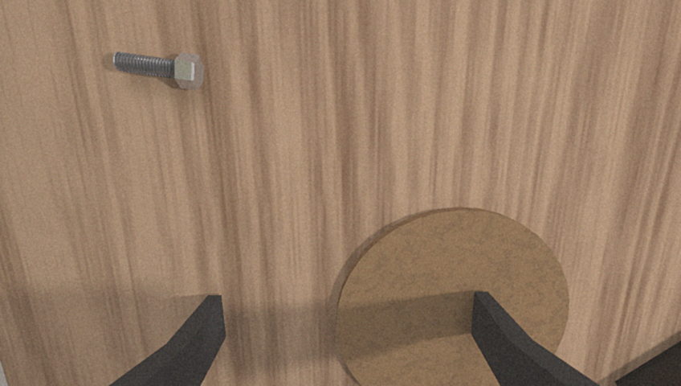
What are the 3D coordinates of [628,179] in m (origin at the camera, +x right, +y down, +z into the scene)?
(0.107, -0.005, 0.127)

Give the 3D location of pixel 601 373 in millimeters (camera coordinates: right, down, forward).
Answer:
(113, 78, 148)

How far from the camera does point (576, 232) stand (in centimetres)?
13.1

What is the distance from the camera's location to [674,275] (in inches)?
5.41

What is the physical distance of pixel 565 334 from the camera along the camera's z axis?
0.14 m

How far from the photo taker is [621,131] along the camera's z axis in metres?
0.12

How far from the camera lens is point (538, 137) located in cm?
12.2

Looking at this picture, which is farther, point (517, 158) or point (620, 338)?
point (620, 338)

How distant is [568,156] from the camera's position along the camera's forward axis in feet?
0.41

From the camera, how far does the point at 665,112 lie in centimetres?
12.1

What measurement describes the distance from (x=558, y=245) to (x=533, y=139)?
0.04 m

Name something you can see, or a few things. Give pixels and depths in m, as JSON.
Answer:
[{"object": "bolt", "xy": [177, 68], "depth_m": 0.103}, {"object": "coaster", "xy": [432, 297], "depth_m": 0.132}]

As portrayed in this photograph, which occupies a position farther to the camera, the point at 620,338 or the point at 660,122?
the point at 620,338

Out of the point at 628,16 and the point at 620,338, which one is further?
the point at 620,338

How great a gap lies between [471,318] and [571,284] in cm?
4.3

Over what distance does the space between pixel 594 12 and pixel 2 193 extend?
0.21 metres

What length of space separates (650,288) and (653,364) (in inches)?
1.38

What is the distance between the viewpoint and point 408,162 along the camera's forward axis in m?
0.12
